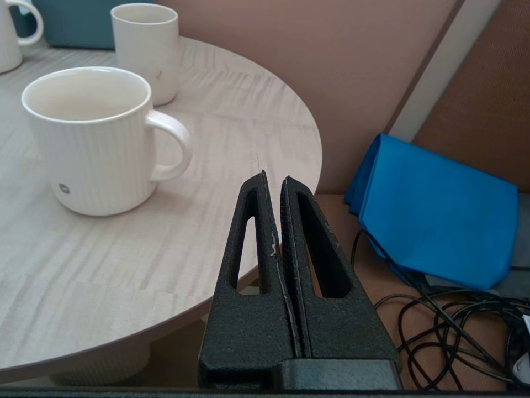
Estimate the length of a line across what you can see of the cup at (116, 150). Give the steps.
Physical size ≈ 11.2 cm
Opposite edges: (87, 67), (136, 206)
Size in pixels = sqrt((136 - 87)^2 + (206 - 67)^2) = 147 px
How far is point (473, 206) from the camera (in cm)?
59.7
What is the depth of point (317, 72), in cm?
64.7
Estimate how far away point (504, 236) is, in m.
0.576
